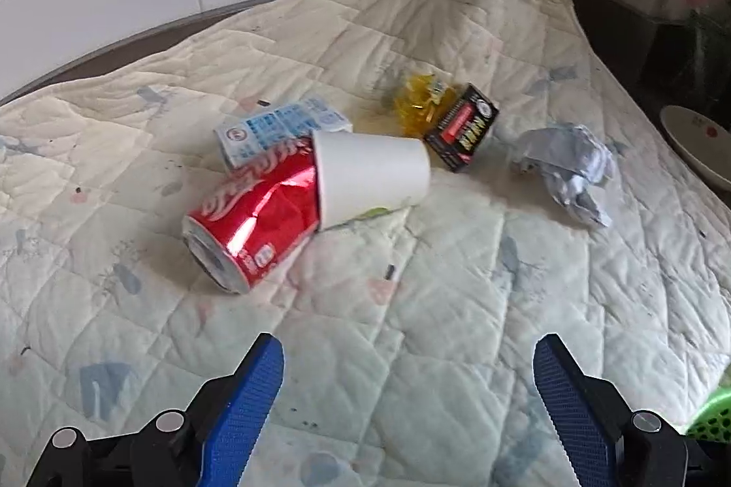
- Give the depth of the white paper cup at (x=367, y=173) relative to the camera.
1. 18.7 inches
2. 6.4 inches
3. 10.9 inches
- 3.
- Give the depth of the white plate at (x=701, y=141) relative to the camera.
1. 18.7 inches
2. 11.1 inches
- 1.
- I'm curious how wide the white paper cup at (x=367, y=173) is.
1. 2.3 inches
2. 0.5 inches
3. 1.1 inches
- 1.
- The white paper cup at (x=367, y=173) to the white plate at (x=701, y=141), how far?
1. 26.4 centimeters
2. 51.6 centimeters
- 2.
